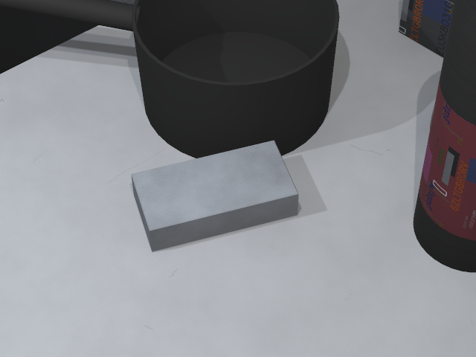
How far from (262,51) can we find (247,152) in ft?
0.488

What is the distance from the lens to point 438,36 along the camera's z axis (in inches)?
37.09

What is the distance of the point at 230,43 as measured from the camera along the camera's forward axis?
3.163 ft

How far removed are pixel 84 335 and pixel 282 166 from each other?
20.5 centimetres

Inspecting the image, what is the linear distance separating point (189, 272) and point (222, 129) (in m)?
0.121

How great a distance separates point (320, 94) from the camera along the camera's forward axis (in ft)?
2.819

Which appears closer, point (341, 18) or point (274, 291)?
point (274, 291)

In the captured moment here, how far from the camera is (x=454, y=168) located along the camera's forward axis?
726 mm

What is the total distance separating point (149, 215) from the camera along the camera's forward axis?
80.2 centimetres

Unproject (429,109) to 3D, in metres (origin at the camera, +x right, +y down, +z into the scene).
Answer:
(0.167, -0.060, 0.912)

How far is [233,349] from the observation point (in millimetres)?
756

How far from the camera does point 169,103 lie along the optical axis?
33.18 inches

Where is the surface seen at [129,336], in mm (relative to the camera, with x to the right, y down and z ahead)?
(-79, 116, 764)

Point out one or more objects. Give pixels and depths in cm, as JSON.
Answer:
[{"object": "pot", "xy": [225, 56], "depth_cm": 95.2}]

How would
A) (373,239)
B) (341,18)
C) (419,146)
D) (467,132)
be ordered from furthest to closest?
(341,18), (419,146), (373,239), (467,132)

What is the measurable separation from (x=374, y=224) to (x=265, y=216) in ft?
0.285

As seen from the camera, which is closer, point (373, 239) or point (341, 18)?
point (373, 239)

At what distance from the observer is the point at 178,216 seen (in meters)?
0.801
